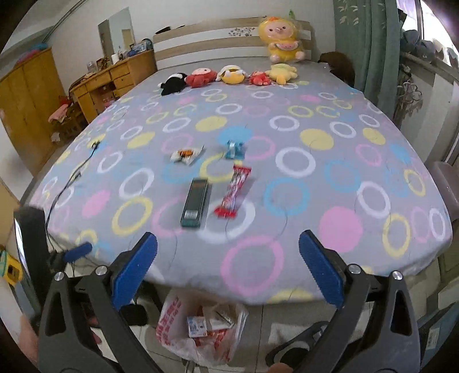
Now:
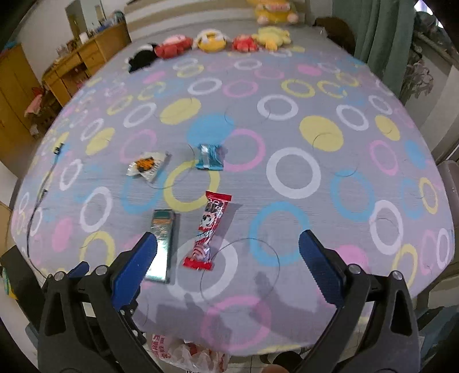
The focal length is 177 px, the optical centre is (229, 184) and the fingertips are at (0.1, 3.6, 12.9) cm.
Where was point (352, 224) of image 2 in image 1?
[342, 194]
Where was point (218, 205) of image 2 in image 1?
[242, 173]
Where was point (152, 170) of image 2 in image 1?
[191, 157]
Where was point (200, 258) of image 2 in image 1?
[227, 205]
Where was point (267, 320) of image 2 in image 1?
[279, 259]
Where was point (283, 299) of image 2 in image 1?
[292, 242]
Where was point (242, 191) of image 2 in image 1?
[258, 171]
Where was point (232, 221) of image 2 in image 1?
[251, 187]
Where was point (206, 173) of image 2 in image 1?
[231, 161]
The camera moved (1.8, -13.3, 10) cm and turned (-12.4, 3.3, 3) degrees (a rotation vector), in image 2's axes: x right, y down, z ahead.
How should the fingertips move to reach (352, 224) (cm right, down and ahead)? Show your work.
Same point in image 1: (342, 194)
Lens distortion: too large to triangulate
Depth ≈ 24.4 cm
Right of the camera ≈ 21.2 cm
Down from the camera ≈ 6.9 cm
From the fingertips = (right, down, depth) - fingertips = (21.2, 6.9, 24.4) - (0.1, 3.6, 12.9) = (21.1, 3.3, 11.5) cm
Between the fingers? no
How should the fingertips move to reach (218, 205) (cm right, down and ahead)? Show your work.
Same point in image 1: (242, 173)
Lens distortion: small
Without the rotation = (242, 173) rotated by (12.4, -3.3, -3) degrees = (230, 133)
Shift in y = 133 - 205 = -72 px
Pixels from centre = 133 - 184 = -51 px
Depth = (focal length · move down - pixels from centre · move ahead) / shift = (177 · (-13.3) - (-51) · 10) / (-72) = (-2354.1 - (-510)) / (-72) = -1844.1 / (-72) = 25.6 cm
Right of the camera = (x - centre x) · depth / focal length = (218 - 229) · 25.6 / 177 = -1.6 cm
Down from the camera = (y - centre y) · depth / focal length = (205 - 184) · 25.6 / 177 = 3.0 cm
From the fingertips = (right, down, depth) - fingertips = (-1.6, 3.0, 25.6) - (0.1, 3.6, 12.9) = (-1.7, -0.6, 12.7) cm
Between the fingers? no
